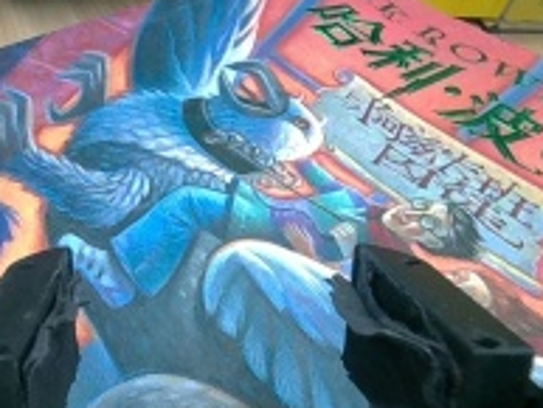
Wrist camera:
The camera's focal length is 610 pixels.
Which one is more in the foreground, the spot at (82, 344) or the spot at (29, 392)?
the spot at (29, 392)

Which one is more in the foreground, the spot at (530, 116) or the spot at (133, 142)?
the spot at (133, 142)

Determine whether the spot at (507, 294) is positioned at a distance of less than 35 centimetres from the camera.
yep

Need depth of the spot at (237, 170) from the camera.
16.0 centimetres

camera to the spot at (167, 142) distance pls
16.0 centimetres

